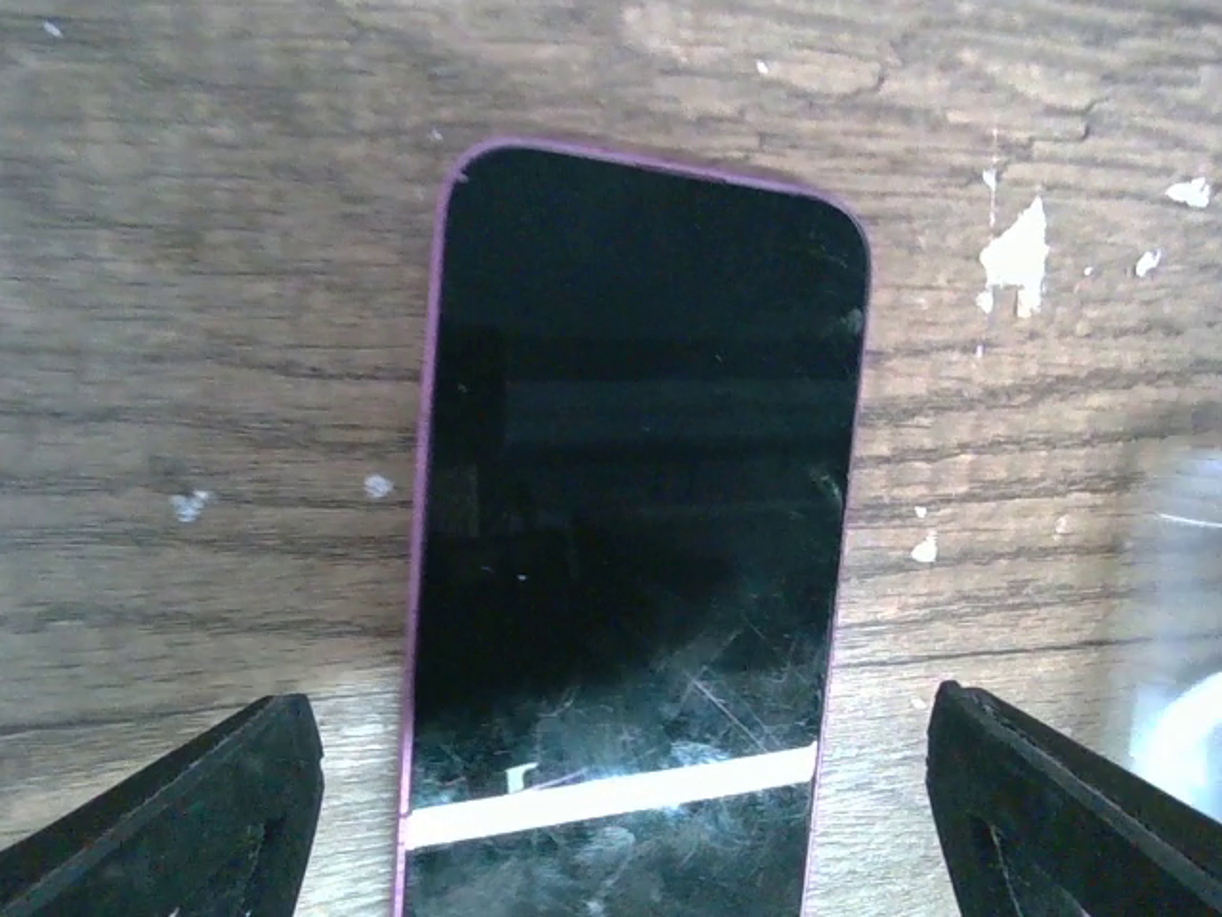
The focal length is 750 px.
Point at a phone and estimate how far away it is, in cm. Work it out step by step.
Position in the image: (631, 497)
Edge pixels: (415, 524), (839, 558)
Size in pixels = √((839 − 415)² + (558 − 524)²) = 425 px
Physical size ≈ 7.0 cm
Distance from the camera = focal length × physical size ÷ size in pixels = 750 × 7.0 ÷ 425 = 12.4 cm
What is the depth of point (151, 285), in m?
0.104
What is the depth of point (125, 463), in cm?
10.6
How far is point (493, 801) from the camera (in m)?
0.115
